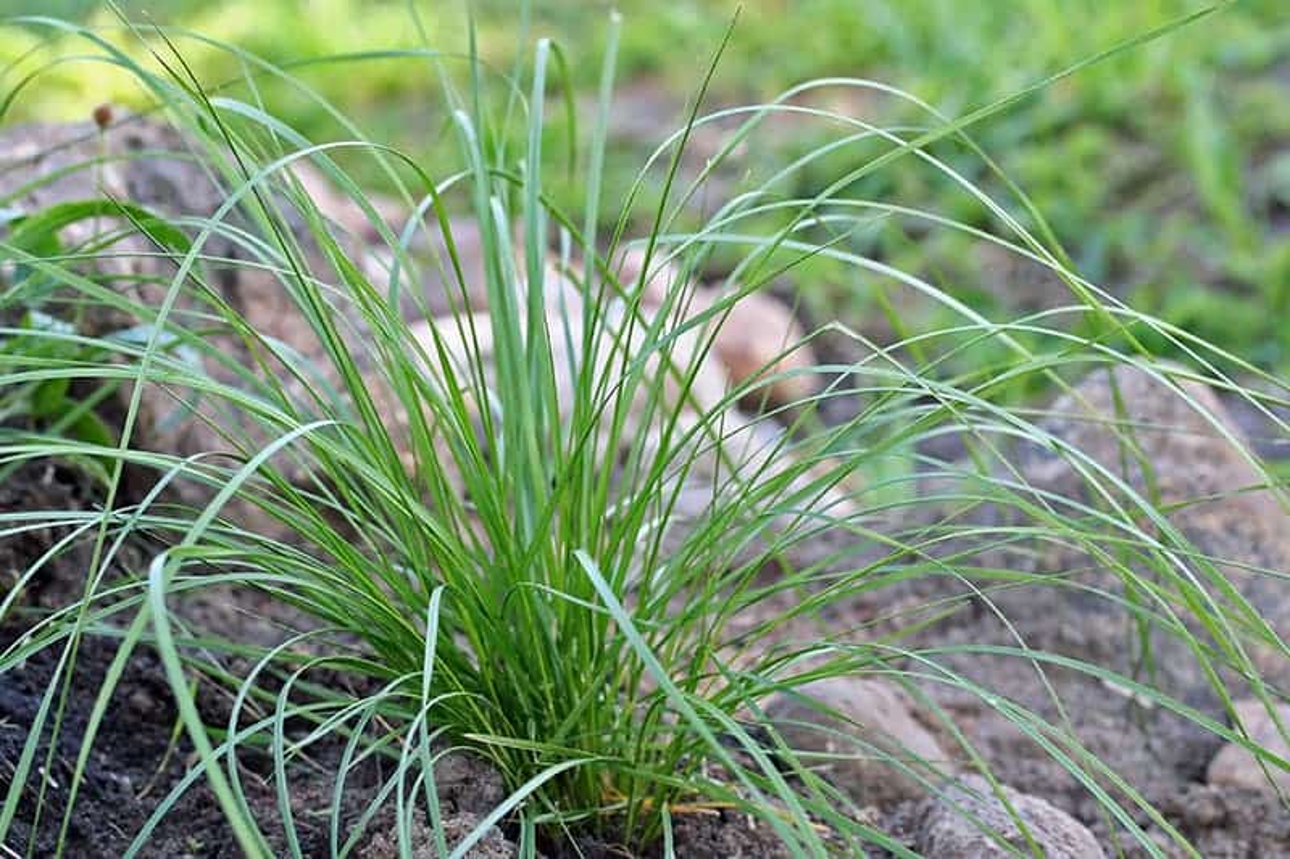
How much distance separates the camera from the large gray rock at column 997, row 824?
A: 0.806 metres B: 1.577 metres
A: 0.806 metres
